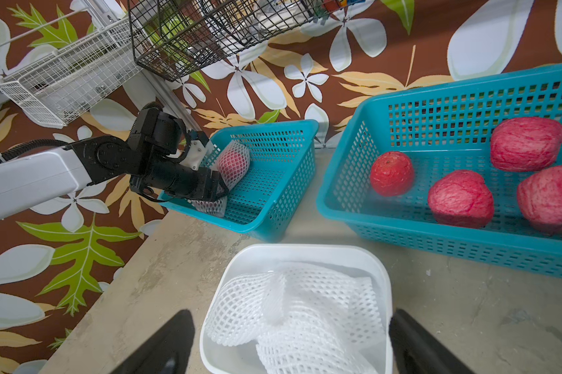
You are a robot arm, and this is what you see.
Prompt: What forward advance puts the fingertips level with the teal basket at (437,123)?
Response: 33.1 cm.

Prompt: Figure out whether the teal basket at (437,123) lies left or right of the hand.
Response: Right.

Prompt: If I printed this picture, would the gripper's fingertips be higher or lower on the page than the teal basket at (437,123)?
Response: Lower.

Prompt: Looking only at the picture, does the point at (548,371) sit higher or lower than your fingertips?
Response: Lower.

